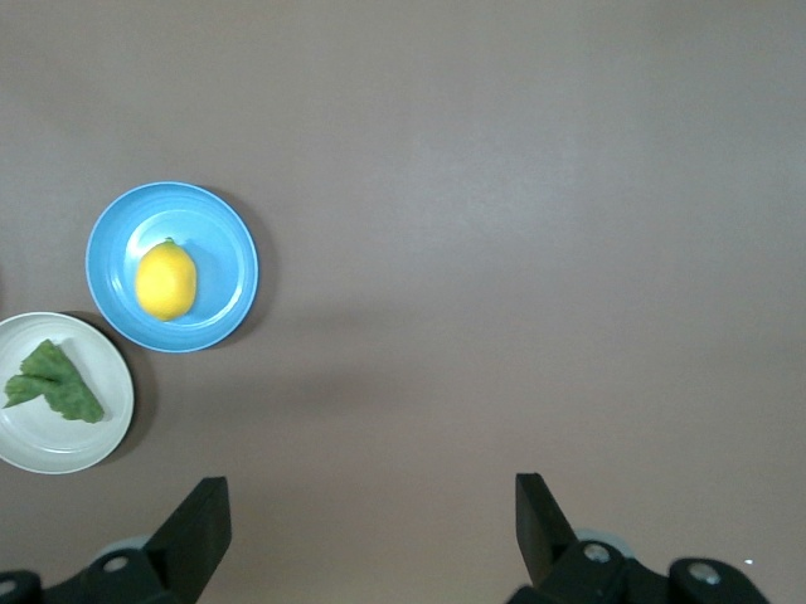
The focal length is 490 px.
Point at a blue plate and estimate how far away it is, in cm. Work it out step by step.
Pixel: (183, 213)
Edges: (86, 267), (257, 267)
Size in the image = 257 - 86 = 171 px
True size ≈ 19.7 cm
Distance from the camera = focal length * true size / size in the image = 490 * 19.7 / 171 = 56.5 cm
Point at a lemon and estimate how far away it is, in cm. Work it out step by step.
Pixel: (166, 271)
Edges: (165, 240), (165, 320)
Size in the image = 320 - 240 = 80 px
True size ≈ 8.8 cm
Distance from the camera = focal length * true size / size in the image = 490 * 8.8 / 80 = 53.9 cm
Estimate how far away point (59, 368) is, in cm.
58.1
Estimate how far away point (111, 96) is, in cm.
56.2
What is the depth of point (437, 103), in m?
0.568
